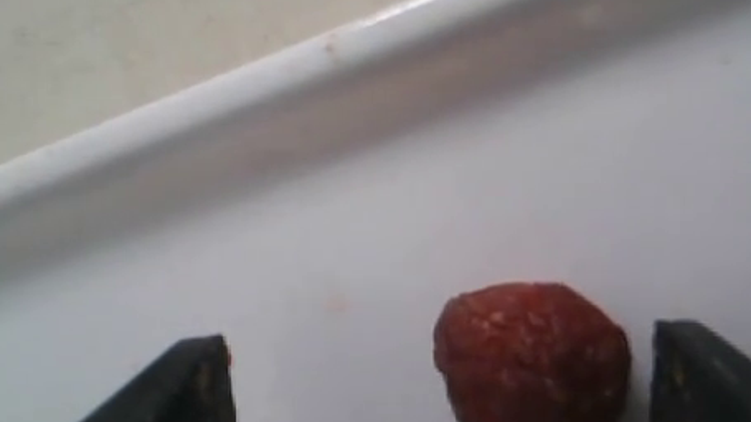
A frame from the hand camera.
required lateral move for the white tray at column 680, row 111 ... right
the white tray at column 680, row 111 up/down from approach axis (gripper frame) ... up 1.4 in
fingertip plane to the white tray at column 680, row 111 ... 0.8 in
